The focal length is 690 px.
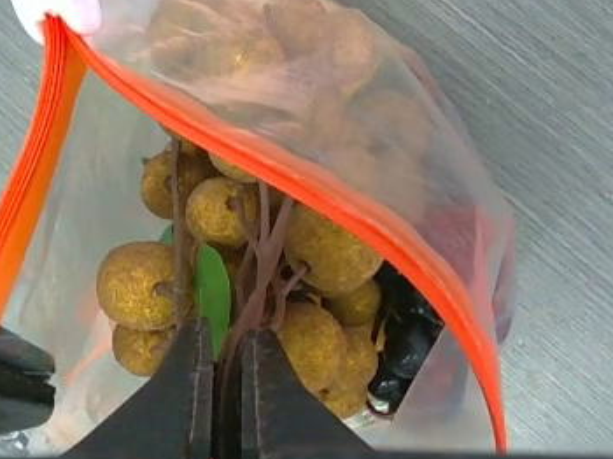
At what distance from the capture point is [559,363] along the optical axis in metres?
0.348

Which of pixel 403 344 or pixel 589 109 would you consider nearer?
pixel 403 344

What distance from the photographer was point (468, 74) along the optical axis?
343 mm

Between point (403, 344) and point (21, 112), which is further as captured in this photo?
point (21, 112)

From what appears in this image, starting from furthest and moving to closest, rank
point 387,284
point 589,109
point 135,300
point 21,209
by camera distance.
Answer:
point 589,109
point 387,284
point 135,300
point 21,209

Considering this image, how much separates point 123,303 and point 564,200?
0.240 m

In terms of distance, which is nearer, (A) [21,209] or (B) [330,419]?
(B) [330,419]

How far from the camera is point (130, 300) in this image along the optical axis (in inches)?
6.90

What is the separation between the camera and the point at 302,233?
0.173 meters

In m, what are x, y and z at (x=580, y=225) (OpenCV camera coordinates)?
(0.130, -0.002, 0.342)

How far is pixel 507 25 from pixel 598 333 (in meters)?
0.154

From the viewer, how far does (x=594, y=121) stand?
33.8 cm

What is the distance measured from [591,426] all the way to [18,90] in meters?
0.348

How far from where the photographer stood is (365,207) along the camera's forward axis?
13.3 cm

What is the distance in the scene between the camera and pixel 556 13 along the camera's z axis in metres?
0.336

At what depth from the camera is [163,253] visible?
18.0cm

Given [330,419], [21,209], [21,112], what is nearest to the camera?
[330,419]

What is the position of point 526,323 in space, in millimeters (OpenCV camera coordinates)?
(107, 46, 348)

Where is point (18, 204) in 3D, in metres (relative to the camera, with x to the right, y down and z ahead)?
(-0.054, -0.005, 0.125)

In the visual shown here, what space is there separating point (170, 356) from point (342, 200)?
4.2 cm

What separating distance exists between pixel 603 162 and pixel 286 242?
222 mm

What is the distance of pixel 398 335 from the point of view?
213 mm

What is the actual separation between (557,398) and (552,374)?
0.50 inches
